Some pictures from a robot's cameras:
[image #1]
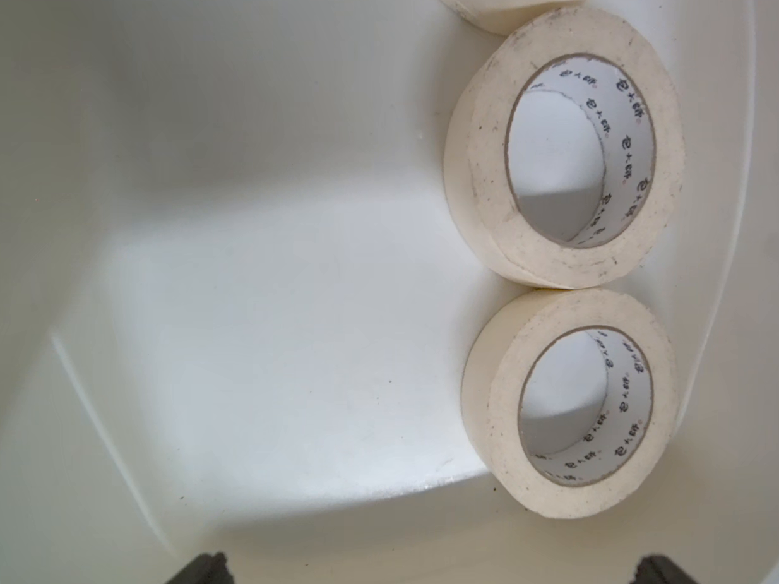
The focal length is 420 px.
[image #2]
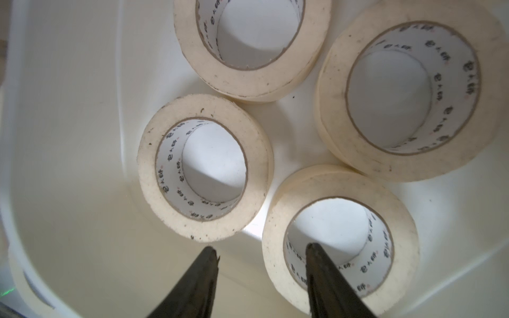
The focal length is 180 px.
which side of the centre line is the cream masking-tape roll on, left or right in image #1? right
